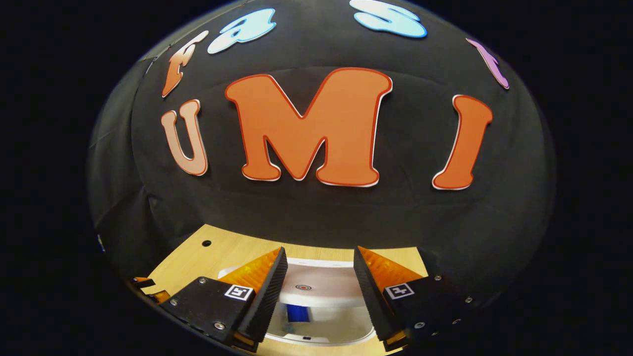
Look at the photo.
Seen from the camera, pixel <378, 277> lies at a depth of 0.084 m.
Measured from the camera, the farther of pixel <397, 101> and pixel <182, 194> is pixel <182, 194>.
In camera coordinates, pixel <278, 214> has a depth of 0.464 m.
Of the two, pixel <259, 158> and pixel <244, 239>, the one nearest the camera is pixel <259, 158>.
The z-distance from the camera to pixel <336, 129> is 0.293 m.
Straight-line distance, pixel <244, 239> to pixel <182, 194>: 0.389 m.
